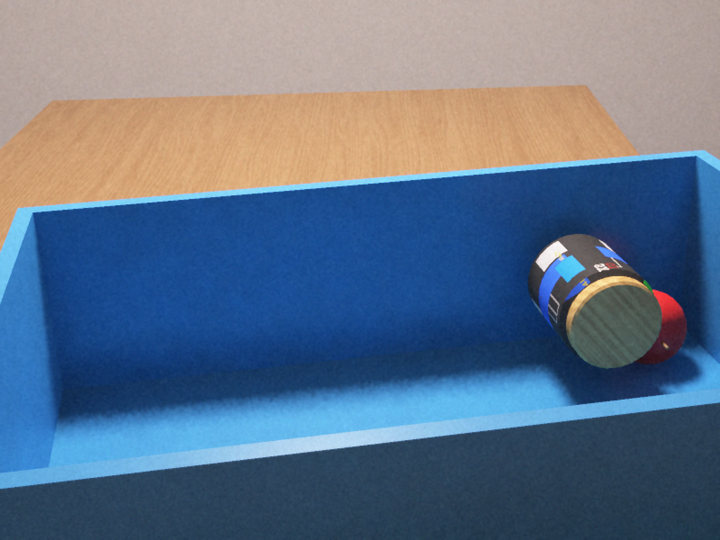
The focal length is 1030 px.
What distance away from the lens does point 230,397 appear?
0.89m

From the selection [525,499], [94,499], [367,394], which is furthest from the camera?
[367,394]

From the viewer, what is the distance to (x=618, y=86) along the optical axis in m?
3.37

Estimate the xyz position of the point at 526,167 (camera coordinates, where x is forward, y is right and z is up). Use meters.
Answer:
(0.901, 0.146, 0.089)

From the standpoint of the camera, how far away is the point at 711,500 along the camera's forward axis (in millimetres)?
571

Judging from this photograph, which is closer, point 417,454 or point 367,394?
point 417,454

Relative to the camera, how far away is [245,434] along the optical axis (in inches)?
32.82

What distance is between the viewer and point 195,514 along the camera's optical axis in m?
0.52

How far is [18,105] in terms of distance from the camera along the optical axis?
3.28m

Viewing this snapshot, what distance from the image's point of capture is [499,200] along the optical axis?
35.53 inches

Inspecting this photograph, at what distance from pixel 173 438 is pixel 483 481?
363mm

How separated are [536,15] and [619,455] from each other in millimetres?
2885

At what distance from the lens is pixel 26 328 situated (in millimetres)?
765

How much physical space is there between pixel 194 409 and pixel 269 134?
808 millimetres

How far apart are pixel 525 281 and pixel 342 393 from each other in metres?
0.20

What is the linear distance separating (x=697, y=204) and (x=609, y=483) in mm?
442

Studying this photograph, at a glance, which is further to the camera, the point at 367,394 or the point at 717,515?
the point at 367,394

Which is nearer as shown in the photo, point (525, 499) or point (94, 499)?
point (94, 499)

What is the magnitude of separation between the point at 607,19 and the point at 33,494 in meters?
3.07

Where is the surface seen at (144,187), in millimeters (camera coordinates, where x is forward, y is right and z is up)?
(1400, -292, 112)

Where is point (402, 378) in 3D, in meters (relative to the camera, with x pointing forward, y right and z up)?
(0.907, 0.038, -0.095)

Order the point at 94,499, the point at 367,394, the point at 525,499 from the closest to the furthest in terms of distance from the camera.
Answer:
the point at 94,499 → the point at 525,499 → the point at 367,394

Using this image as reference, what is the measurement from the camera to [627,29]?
3290 mm
